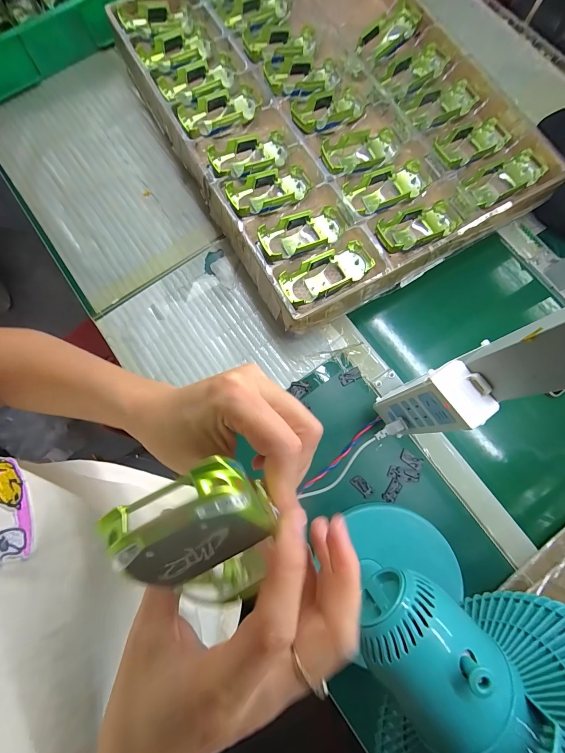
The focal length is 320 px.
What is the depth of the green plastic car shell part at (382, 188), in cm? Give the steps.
Edge pixels: (347, 202), (426, 172)
True span: about 12.9 cm
Apparent span = sqrt((426 - 347)^2 + (202 - 172)^2) = 85 px
Depth = focal length * true span / apparent span = 320 * 12.9 / 85 = 48.6 cm
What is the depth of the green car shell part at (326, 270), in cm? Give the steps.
Edge pixels: (284, 293), (367, 253)
True span: about 13.3 cm
Apparent span = sqrt((367 - 284)^2 + (293 - 253)^2) = 92 px
Depth = focal length * true span / apparent span = 320 * 13.3 / 92 = 46.3 cm
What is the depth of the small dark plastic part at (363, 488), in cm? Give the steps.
Edge pixels: (353, 476), (371, 496)
True span: about 3.9 cm
Apparent span = sqrt((371 - 353)^2 + (496 - 476)^2) = 27 px
Depth = focal length * true span / apparent span = 320 * 3.9 / 27 = 46.2 cm
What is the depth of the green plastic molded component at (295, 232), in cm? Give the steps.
Edge pixels: (260, 246), (338, 219)
True span: about 12.2 cm
Apparent span = sqrt((338 - 260)^2 + (246 - 219)^2) = 83 px
Depth = focal length * true span / apparent span = 320 * 12.2 / 83 = 47.0 cm
